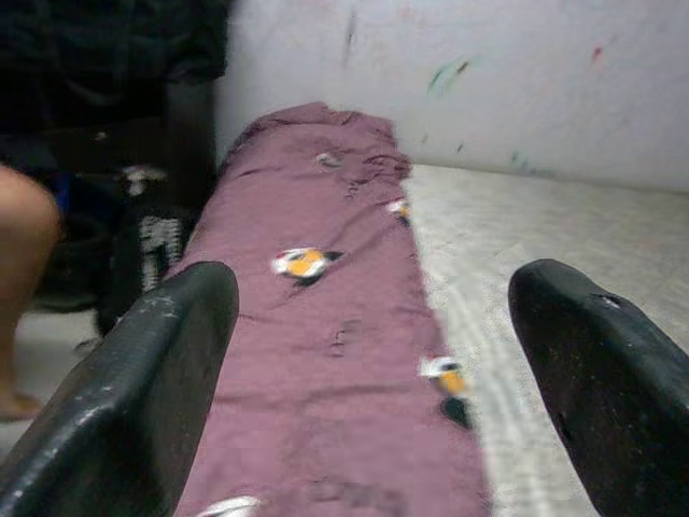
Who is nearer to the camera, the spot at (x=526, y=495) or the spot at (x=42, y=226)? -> The spot at (x=526, y=495)
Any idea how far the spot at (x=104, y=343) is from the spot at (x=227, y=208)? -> Approx. 89 cm
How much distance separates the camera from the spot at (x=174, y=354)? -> Approx. 7 cm
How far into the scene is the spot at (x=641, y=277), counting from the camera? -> Approx. 90 cm
